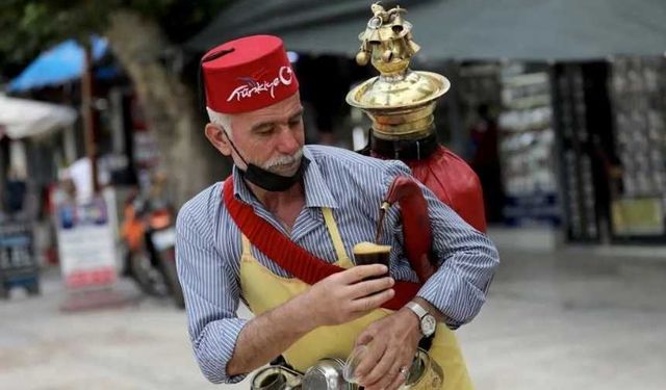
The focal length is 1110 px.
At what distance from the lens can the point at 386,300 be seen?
6.82ft

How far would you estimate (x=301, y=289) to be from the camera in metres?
2.34

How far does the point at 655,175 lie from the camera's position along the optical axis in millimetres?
11977

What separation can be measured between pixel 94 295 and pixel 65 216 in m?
0.89

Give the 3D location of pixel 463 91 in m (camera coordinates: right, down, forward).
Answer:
(1.69, -1.35, 14.40)

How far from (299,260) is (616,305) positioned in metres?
6.91

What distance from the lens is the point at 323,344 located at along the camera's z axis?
2.40m

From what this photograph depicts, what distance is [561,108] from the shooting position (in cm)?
1273

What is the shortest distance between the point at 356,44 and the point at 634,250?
15.9 ft

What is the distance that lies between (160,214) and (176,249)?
8.54m

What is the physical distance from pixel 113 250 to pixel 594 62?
5.68 metres

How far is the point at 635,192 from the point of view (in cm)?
1215

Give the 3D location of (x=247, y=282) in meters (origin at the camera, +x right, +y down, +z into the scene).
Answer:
(-0.19, 0.19, 2.40)

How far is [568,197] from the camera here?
502 inches

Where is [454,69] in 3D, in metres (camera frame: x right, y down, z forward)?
(1.55, -1.61, 14.20)

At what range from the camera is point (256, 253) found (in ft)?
7.72

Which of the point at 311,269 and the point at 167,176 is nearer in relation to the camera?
the point at 311,269

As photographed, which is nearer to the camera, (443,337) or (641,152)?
(443,337)

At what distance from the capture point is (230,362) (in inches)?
87.5

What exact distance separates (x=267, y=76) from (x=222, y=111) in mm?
124

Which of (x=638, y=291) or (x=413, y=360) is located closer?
(x=413, y=360)

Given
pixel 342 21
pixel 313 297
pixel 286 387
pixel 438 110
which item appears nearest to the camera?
pixel 313 297

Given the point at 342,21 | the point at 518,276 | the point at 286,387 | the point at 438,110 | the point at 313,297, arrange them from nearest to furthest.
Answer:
1. the point at 313,297
2. the point at 286,387
3. the point at 342,21
4. the point at 518,276
5. the point at 438,110
